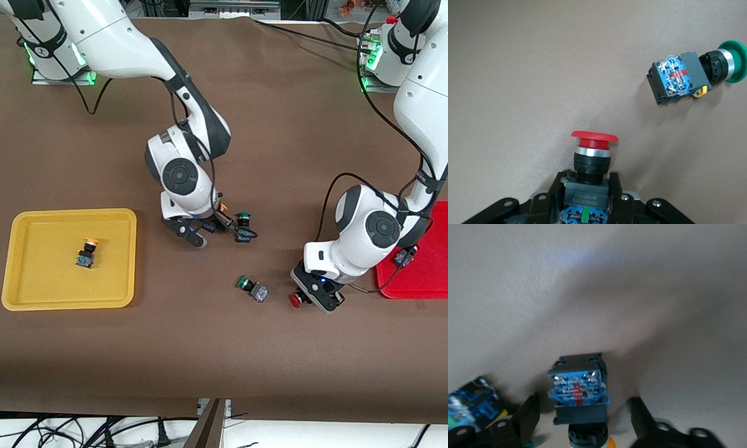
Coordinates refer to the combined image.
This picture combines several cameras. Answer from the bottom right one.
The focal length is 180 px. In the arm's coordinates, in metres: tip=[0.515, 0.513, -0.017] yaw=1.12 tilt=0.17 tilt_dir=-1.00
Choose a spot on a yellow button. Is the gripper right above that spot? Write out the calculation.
Yellow button: pixel (578, 394)
Spot straight below the gripper: (586, 402)
Offset right in the image ≈ 0.002 m
Offset up in the image ≈ 0.037 m
Image right, in the arm's axes = (cos(yaw), sin(yaw)) = (cos(1.12), sin(1.12)) = (0.436, 0.900)
Image up, in the arm's axes = (-sin(yaw), cos(yaw)) = (-0.900, 0.436)
Move = offset right × image right + offset up × image up = 0.002 × (0.436, 0.900) + 0.037 × (-0.900, 0.436) = (-0.032, 0.018) m
New position = tip + move = (0.515, 0.513) + (-0.032, 0.018) = (0.483, 0.531) m
Length of the move = √((-0.032)² + 0.018²) = 0.037 m
Lined up (within 0.02 m)? 0.037 ≥ 0.02, so no
